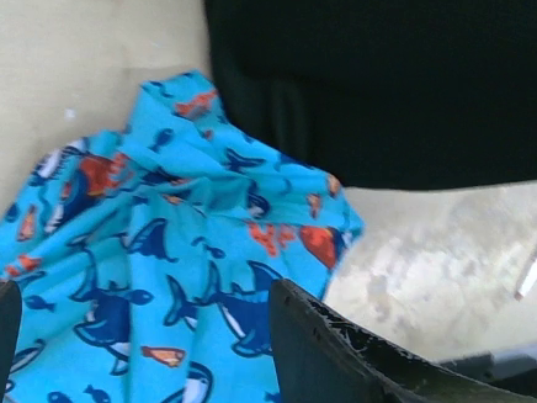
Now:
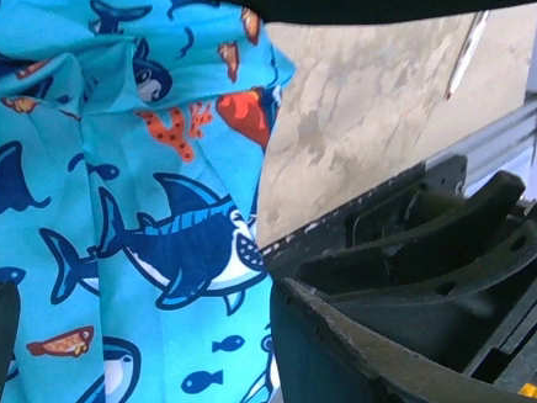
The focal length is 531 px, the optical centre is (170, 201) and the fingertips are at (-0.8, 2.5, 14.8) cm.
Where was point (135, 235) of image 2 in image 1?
[227, 296]
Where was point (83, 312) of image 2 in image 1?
[182, 337]
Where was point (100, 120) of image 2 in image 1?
[218, 219]
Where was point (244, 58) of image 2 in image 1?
[324, 206]
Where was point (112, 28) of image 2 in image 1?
[236, 169]
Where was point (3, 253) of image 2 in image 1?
[142, 280]
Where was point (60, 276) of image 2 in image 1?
[173, 308]
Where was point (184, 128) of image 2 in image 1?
[273, 236]
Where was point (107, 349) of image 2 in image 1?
[191, 370]
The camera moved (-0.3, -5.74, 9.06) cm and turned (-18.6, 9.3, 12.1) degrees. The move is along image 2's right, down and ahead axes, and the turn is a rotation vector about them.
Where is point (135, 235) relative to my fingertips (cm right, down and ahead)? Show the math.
In image 1: (227, 296)
Lens distortion: small
Without the rotation = (227, 296) rotated by (18.6, -9.3, -12.1) degrees = (141, 118)
Disparity in y = 118 - 235 = -117 px
Pixels from centre = 118 - 201 = -83 px
Depth = (focal length * move down - pixels from centre * move ahead) / disparity = (531 * (-5.74) - (-83) * 9.06) / (-117) = (-3047.94 - (-751.98)) / (-117) = -2295.96 / (-117) = 19.6 cm
Right of the camera = (x - centre x) * depth / focal length = (135 - 170) * 19.6 / 531 = -1.3 cm
Down from the camera = (y - centre y) * depth / focal length = (235 - 201) * 19.6 / 531 = 1.3 cm
Offset = (right, down, depth) - fingertips = (-1.3, 1.3, 19.6) - (-0.8, 2.5, 14.8) = (-0.5, -1.2, 4.8) cm
Would the fingertips close on that exact spot? no
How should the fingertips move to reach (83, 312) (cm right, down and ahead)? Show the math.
In image 1: (182, 337)
Lens distortion: small
Without the rotation = (182, 337) rotated by (18.6, -9.3, -12.1) degrees = (106, 167)
Disparity in y = 167 - 312 = -145 px
Pixels from centre = 167 - 201 = -34 px
Depth = (focal length * move down - pixels from centre * move ahead) / disparity = (531 * (-5.74) - (-34) * 9.06) / (-145) = (-3047.94 - (-308.04)) / (-145) = -2739.9 / (-145) = 18.9 cm
Right of the camera = (x - centre x) * depth / focal length = (83 - 170) * 18.9 / 531 = -3.1 cm
Down from the camera = (y - centre y) * depth / focal length = (312 - 201) * 18.9 / 531 = 4.0 cm
Offset = (right, down, depth) - fingertips = (-3.1, 4.0, 18.9) - (-0.8, 2.5, 14.8) = (-2.3, 1.5, 4.1) cm
Would the fingertips close on that exact spot? no
